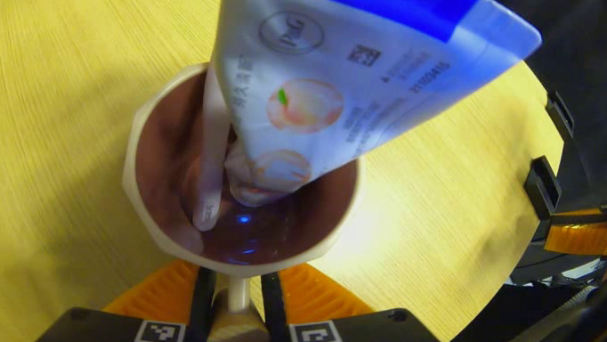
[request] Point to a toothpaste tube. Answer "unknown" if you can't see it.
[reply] [350, 56]
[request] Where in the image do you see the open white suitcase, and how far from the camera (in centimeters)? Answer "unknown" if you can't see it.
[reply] unknown
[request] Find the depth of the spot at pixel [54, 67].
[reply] It's about 15.3cm away.
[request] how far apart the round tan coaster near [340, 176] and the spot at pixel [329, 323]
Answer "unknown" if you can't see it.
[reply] unknown
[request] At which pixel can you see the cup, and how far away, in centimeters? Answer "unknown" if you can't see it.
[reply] [135, 190], 6.9cm
